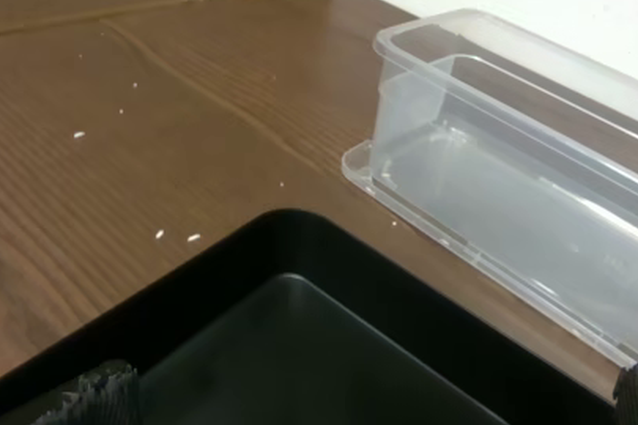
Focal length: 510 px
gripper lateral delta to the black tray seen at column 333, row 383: left 2 centimetres
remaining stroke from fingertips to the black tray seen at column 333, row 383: 11 centimetres
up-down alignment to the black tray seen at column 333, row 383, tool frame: down 11 centimetres
